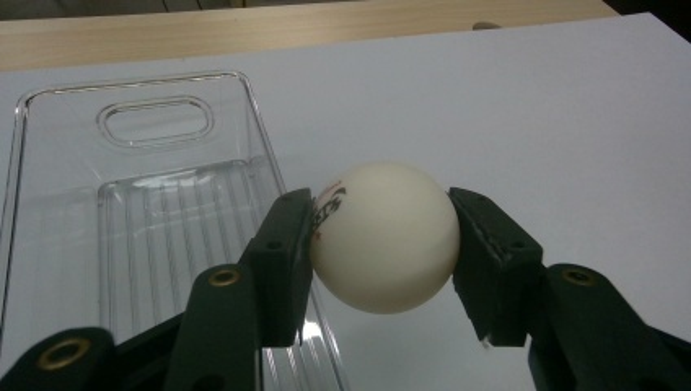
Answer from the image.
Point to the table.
(528,105)

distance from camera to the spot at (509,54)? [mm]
About 369mm.

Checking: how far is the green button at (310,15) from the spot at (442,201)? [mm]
I don't see a green button.

